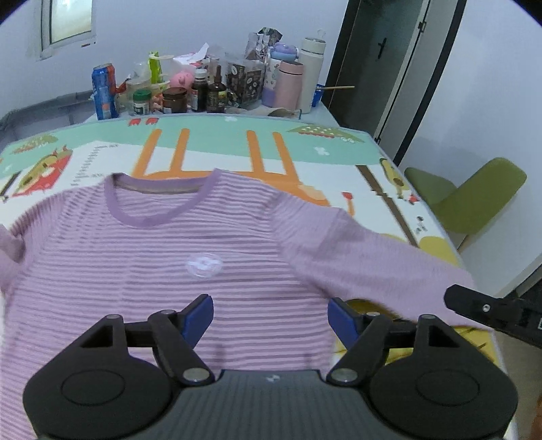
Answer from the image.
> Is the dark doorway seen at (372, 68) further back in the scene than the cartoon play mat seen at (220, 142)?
yes
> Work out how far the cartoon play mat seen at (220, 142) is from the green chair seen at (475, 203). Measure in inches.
46.0 inches
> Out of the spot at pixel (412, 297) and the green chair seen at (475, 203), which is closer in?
the spot at pixel (412, 297)
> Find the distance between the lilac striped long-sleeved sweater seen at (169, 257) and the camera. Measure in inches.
11.0 inches
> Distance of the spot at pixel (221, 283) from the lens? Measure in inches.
10.6 inches
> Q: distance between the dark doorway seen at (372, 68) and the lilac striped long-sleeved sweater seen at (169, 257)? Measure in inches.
100.5 inches
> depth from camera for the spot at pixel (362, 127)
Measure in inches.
84.6 inches
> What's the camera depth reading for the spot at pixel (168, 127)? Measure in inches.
20.3 inches
